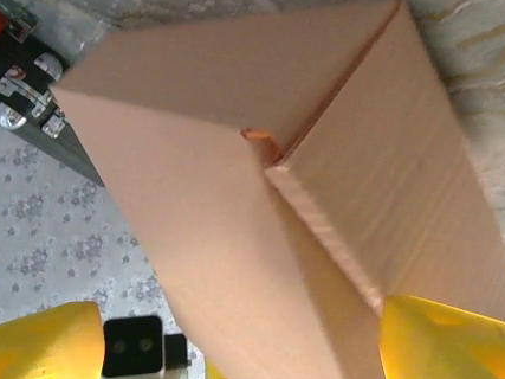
lateral correction for the box at (306, 217) (cm; use signs: + is right) ... 1
lens-to-box at (306, 217) distance (cm) ... 8
